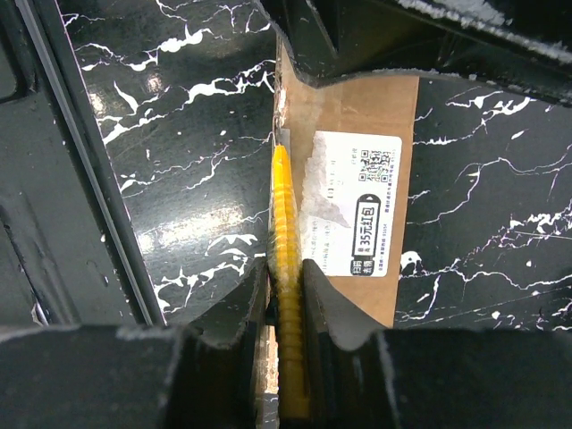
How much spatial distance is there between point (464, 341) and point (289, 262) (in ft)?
0.293

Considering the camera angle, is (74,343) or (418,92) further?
(418,92)

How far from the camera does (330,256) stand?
0.187 m

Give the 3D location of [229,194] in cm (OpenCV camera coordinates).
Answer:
(-4.3, -1.7, 25.3)

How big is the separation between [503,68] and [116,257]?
26.0cm

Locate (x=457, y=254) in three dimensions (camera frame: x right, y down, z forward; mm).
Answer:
(131, 28, 272)

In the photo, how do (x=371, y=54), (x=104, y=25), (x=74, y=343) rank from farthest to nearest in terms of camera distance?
(x=104, y=25) > (x=371, y=54) > (x=74, y=343)

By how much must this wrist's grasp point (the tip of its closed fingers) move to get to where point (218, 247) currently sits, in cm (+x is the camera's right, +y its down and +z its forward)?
(-5.1, 0.2, 11.0)

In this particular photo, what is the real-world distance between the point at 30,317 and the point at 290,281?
0.793 ft

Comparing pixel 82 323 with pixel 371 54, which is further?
pixel 82 323

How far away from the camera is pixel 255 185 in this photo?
25.2 cm

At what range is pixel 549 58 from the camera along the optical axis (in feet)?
0.210

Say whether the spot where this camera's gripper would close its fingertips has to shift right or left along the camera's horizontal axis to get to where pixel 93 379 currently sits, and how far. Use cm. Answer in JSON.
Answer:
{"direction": "left", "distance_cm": 1.6}

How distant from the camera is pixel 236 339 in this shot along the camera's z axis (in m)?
0.065

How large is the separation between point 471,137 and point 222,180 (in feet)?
0.603

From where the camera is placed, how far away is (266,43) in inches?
9.20

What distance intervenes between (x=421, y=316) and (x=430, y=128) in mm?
147

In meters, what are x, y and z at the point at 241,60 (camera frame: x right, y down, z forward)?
(-0.032, -0.107, 0.235)

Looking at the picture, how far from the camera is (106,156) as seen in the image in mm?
243

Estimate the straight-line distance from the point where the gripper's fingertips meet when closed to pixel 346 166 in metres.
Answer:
0.062

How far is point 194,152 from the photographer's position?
245 millimetres

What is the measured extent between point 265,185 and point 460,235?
0.155 meters

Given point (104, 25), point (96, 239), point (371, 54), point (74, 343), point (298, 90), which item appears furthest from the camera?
point (96, 239)

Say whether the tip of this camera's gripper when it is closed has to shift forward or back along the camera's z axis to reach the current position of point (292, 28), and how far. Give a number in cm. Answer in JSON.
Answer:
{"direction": "back", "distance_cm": 2.4}

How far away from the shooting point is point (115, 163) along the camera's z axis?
0.800 feet

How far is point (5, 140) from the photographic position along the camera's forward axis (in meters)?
0.234

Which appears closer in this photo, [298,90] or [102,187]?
[298,90]
